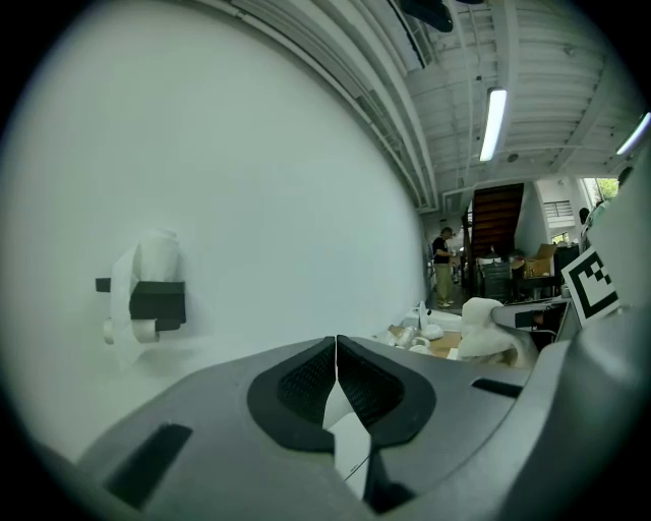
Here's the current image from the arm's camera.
Prompt: Compute the depth of pixel [224, 167] in camera coordinates. In centimeters, please.
Response: 34.0 cm

Prompt: how far is it pixel [224, 167] to pixel [230, 311]
In centimeters, please.
Response: 39.0 cm

Prompt: I want to know how far pixel [230, 311] is from the camera. In centimeters, please.
Response: 33.8 cm

